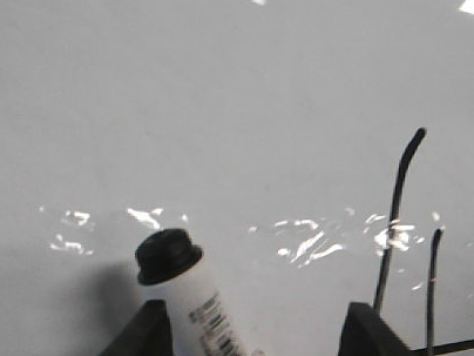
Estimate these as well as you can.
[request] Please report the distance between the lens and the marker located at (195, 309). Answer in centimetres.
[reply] The camera is 12.9 centimetres from the marker located at (195, 309).
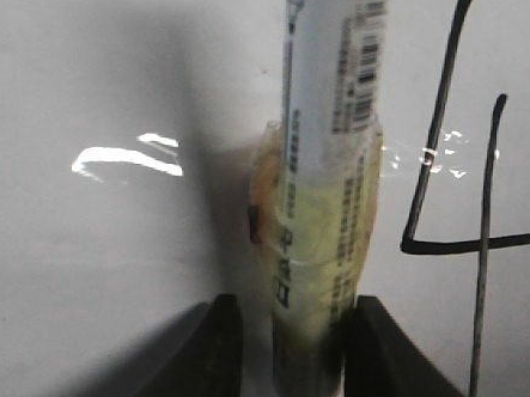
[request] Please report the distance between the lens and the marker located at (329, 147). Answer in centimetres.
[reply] The camera is 8.8 centimetres from the marker located at (329, 147).
